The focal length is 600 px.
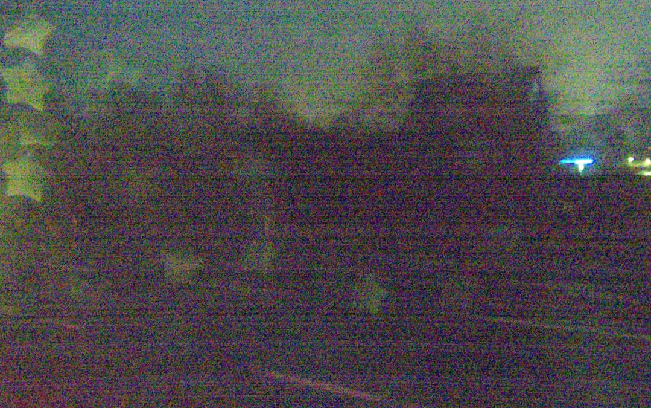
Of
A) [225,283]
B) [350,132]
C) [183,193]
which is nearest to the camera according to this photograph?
[225,283]

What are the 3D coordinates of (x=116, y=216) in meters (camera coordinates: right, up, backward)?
(-12.70, -0.75, -35.98)

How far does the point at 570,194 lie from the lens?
2284 cm

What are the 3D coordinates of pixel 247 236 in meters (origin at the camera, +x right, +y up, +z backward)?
(-3.76, -1.50, -28.82)

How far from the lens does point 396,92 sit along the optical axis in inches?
1190

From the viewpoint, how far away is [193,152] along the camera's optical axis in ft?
109

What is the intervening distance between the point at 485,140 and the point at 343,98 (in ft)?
25.0

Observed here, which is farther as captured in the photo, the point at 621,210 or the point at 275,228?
the point at 275,228

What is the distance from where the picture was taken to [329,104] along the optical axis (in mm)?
28365

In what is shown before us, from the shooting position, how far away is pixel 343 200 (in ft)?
91.5

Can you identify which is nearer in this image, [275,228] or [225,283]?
[225,283]

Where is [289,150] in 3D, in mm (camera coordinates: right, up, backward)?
(-1915, 2753, -31786)

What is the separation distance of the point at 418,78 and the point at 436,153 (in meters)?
5.39

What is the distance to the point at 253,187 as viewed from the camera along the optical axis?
1209 inches

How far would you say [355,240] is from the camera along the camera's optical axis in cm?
2548

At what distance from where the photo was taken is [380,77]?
28402mm

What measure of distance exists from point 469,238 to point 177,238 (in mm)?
12557

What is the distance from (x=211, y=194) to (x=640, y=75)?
21087 millimetres

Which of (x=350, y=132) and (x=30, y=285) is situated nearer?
(x=30, y=285)

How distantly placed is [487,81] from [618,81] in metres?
4.90

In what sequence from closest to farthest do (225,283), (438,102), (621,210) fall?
(225,283)
(621,210)
(438,102)

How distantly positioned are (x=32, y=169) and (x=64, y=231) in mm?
8079

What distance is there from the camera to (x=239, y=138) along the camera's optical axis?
3766 centimetres
